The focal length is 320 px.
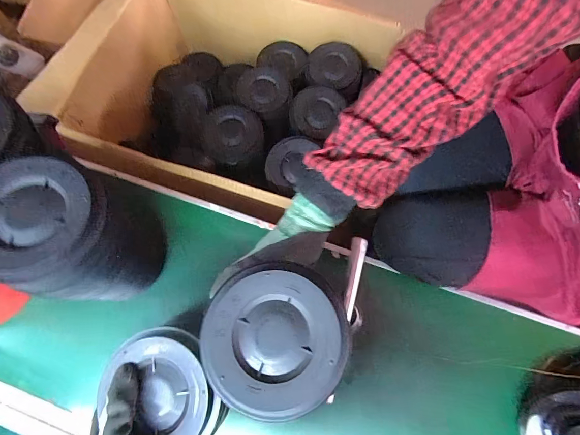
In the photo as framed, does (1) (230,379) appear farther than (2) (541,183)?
No

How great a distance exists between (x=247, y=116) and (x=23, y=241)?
0.448 metres

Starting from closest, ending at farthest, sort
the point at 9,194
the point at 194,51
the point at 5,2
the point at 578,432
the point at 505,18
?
1. the point at 505,18
2. the point at 9,194
3. the point at 578,432
4. the point at 194,51
5. the point at 5,2

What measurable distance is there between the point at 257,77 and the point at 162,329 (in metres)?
0.550

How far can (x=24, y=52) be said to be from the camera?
964 mm

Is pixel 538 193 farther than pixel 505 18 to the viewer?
Yes

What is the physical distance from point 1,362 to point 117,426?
1.018ft

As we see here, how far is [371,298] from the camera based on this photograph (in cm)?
47.1

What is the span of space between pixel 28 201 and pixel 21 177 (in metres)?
0.025

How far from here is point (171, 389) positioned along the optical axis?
30.0cm

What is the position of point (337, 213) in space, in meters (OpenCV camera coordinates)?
(0.051, -0.005, 0.340)

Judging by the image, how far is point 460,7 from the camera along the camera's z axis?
0.267 meters

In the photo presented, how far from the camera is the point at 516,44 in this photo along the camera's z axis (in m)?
0.249

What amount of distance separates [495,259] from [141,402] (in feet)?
1.447

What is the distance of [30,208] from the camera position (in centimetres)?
28.4

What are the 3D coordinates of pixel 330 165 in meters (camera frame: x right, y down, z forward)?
(0.041, -0.052, 0.319)

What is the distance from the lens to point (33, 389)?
1.402ft

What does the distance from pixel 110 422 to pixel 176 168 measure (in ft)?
1.324

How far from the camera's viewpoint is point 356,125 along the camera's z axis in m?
0.322

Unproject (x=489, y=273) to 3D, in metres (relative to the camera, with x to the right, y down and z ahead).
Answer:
(0.265, 0.075, 0.421)

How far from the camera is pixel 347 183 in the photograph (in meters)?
0.324

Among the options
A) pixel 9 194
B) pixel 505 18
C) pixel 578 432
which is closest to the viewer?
pixel 505 18

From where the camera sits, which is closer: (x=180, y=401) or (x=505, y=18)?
(x=505, y=18)
